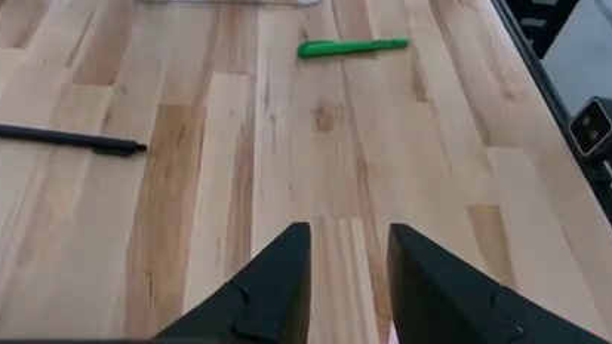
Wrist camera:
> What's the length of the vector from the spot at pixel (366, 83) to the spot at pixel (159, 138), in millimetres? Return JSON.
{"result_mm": 218}
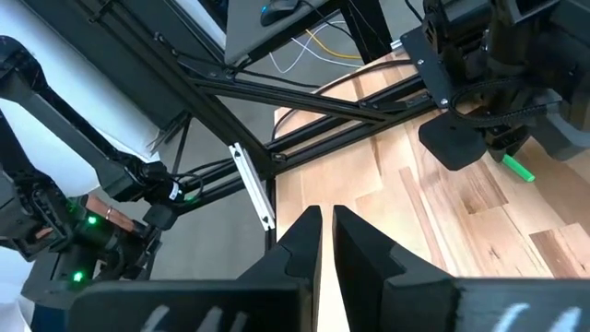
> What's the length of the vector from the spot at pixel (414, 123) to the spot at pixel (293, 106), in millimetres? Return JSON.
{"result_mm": 193}
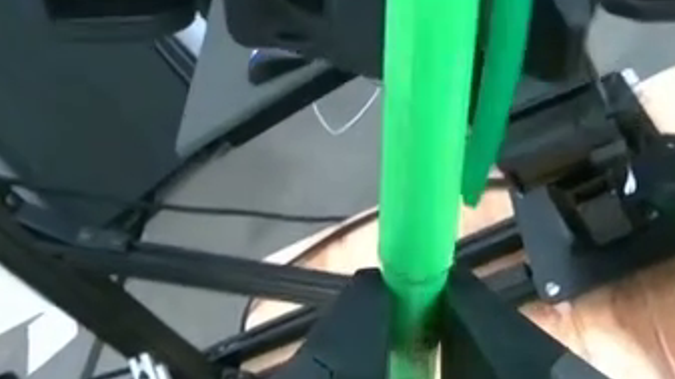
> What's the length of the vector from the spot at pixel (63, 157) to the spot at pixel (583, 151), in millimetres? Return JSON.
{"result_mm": 2879}
